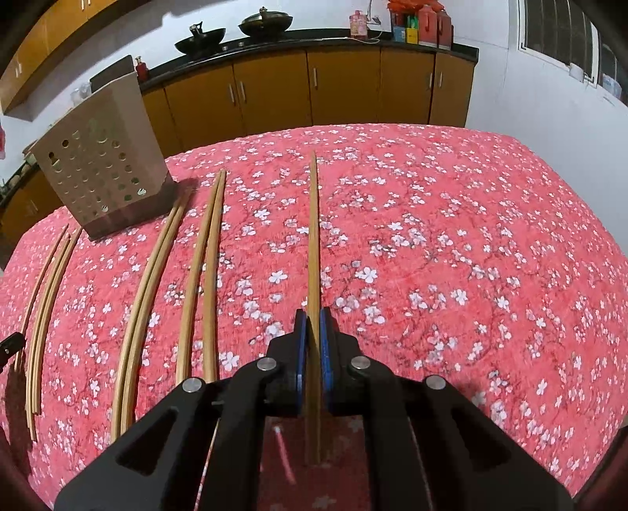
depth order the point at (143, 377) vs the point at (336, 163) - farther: The point at (336, 163).
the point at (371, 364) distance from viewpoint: 8 cm.
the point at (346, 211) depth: 19 cm.
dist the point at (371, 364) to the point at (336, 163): 21 cm.
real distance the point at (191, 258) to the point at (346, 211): 13 cm.
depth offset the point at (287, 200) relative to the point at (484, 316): 8 cm.
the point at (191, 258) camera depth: 17 cm.
